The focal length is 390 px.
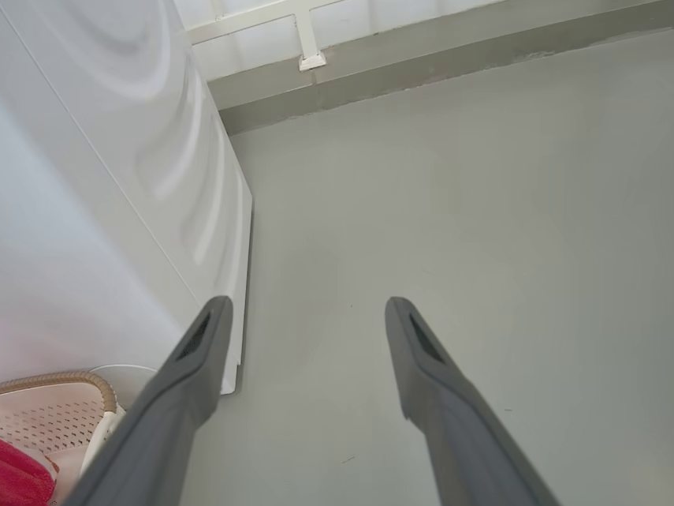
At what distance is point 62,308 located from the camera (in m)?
0.302

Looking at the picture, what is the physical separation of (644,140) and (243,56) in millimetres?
815

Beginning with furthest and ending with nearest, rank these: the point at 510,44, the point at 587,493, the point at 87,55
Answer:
the point at 510,44 → the point at 587,493 → the point at 87,55

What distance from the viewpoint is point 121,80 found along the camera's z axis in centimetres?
29.9

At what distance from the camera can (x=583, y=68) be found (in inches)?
29.48

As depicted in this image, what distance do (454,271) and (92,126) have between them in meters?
0.422

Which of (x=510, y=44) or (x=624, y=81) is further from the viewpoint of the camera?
(x=510, y=44)

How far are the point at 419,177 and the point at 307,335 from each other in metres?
0.322

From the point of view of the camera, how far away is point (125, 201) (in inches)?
10.91

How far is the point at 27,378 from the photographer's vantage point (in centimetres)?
37.4

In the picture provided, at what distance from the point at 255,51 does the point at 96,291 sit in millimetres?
817

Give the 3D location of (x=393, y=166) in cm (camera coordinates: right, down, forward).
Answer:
(9.5, -14.7, 67.5)

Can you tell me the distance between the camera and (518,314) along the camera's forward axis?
450 millimetres

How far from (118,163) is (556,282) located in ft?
1.530

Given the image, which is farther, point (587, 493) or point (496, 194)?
point (496, 194)

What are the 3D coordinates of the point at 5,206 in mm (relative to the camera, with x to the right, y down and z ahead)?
(-214, -30, 224)

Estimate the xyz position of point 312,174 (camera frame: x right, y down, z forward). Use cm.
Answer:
(-4.7, -14.4, 71.4)

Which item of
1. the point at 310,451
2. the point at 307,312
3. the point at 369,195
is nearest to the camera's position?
the point at 310,451

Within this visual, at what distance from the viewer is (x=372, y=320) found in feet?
1.579

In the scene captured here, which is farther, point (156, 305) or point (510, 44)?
point (510, 44)

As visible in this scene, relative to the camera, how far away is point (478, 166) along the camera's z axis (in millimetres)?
627

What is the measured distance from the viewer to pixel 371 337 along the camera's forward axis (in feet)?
1.532
